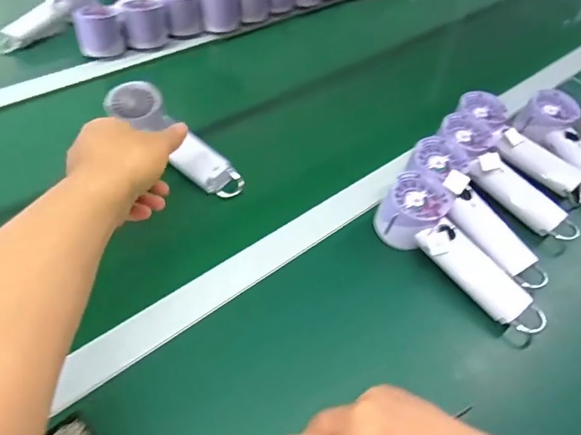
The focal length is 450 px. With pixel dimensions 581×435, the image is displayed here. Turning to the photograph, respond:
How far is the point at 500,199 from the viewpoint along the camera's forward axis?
52.4 cm

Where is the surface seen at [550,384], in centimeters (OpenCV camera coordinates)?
(30.5, 19.6, 51.8)

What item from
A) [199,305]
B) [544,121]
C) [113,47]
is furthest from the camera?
[113,47]

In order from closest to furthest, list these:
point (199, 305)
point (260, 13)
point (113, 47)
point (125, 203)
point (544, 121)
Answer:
point (125, 203), point (199, 305), point (544, 121), point (113, 47), point (260, 13)

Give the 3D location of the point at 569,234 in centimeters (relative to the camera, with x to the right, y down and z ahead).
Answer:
(31.6, 2.0, 49.5)

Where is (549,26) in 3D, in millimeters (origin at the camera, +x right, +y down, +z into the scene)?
(562, -413, 941)

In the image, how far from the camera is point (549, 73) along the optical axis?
911 mm

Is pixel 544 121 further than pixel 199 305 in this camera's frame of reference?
Yes

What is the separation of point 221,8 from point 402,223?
1.776 feet

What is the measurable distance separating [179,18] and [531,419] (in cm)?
77.1

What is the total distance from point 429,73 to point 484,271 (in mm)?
682

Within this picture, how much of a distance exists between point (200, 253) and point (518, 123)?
47.0cm

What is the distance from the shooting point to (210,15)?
771 mm

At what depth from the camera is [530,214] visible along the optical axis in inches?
19.94

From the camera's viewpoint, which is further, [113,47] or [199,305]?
[113,47]

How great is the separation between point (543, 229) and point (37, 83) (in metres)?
0.771

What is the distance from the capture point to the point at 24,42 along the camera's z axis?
2.395 feet

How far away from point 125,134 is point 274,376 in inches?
13.94

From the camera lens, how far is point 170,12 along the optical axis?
72.9 centimetres

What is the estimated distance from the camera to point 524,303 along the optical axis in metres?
0.418

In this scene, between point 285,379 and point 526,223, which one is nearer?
point 526,223

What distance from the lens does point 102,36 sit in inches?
27.98

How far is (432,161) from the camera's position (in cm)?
50.9
